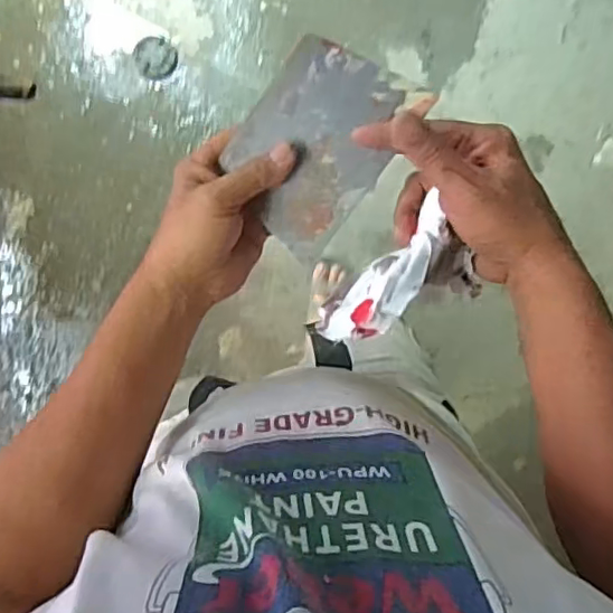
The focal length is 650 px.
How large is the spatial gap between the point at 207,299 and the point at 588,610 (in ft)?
0.982

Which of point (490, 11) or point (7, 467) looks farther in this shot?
point (490, 11)

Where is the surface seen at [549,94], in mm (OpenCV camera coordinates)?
(530, -461, 1419)

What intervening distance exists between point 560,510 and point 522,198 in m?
0.204

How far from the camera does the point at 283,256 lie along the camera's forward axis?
1.395 metres

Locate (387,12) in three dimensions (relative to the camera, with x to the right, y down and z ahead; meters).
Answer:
(0.174, -0.631, 1.401)

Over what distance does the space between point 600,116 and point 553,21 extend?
22.8cm

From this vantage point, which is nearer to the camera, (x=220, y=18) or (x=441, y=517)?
(x=441, y=517)

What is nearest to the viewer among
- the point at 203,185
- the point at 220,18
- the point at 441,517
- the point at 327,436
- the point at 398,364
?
the point at 441,517

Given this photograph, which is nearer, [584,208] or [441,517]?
[441,517]

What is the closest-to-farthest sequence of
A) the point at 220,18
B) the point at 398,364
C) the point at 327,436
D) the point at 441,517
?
1. the point at 441,517
2. the point at 327,436
3. the point at 398,364
4. the point at 220,18

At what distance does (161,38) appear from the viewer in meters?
1.376

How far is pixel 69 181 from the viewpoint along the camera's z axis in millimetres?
1386

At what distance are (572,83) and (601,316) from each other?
3.937 ft

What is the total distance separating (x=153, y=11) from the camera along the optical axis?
1378 mm

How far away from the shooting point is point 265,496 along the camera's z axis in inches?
13.51

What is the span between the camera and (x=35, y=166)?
1.371 metres

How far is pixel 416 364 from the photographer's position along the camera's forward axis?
73.8 centimetres

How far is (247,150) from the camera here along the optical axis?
0.460 metres

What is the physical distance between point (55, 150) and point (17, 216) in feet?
0.527

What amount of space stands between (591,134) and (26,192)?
1.222 m

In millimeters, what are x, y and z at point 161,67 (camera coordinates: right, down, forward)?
(-307, -506, 1381)

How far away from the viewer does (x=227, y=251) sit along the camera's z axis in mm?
456
